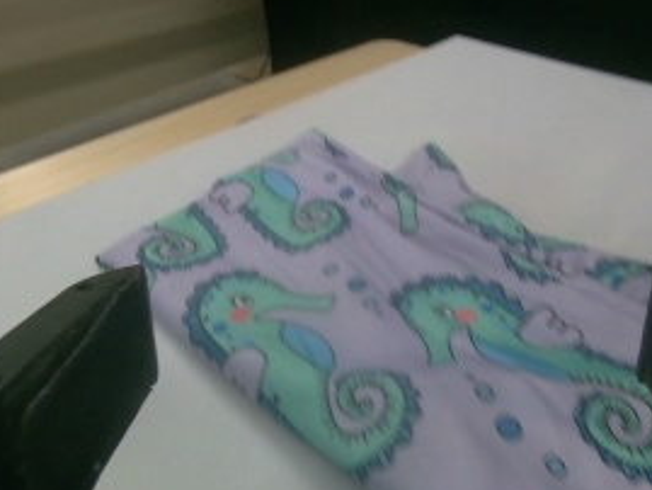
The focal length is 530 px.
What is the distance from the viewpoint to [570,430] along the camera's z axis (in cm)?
16.1

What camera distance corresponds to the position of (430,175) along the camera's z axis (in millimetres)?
278

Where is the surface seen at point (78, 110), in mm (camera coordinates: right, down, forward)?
(-654, -356, 1414)

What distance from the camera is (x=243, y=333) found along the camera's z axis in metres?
0.213

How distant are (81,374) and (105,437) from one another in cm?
1.2

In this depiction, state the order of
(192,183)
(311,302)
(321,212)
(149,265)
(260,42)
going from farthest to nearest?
(260,42)
(192,183)
(321,212)
(149,265)
(311,302)

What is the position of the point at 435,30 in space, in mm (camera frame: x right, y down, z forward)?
(254, -499, 1220)

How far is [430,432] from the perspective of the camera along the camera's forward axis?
159mm

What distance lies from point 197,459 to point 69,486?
12.7cm

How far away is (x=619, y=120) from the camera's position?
39.3cm

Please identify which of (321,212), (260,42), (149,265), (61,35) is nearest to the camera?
(149,265)

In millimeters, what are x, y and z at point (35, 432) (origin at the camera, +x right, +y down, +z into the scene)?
(-34, 22, 62)

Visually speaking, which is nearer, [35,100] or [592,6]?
[592,6]

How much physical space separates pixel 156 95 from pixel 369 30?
72.1 cm

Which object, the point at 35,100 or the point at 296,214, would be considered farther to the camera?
the point at 35,100

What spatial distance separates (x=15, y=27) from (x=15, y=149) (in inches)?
11.33

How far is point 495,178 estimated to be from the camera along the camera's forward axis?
0.332 metres

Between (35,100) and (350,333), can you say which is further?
(35,100)

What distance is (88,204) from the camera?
319 millimetres

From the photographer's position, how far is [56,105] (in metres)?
1.367

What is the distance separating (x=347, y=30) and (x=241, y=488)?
1.388 meters

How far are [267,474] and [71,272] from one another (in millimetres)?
155

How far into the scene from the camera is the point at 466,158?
35.2 centimetres
